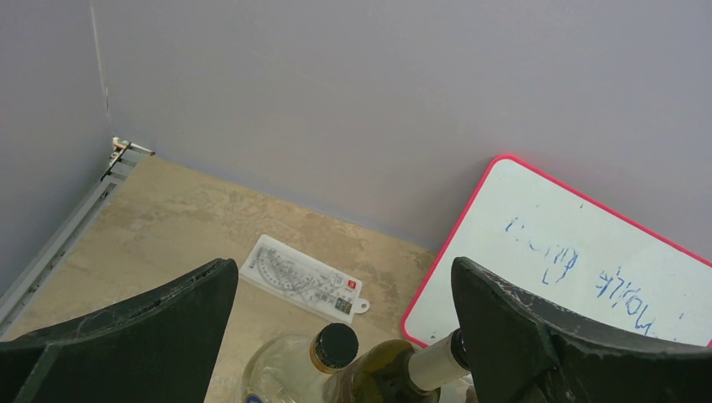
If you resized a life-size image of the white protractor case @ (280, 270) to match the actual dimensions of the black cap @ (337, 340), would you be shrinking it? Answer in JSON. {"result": "yes"}
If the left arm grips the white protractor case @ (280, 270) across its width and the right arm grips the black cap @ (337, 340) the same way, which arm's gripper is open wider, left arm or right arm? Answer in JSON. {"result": "left arm"}
